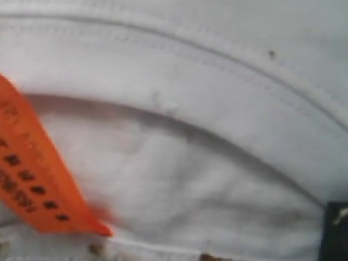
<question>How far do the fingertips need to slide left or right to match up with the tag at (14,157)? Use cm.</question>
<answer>left: 2.3</answer>
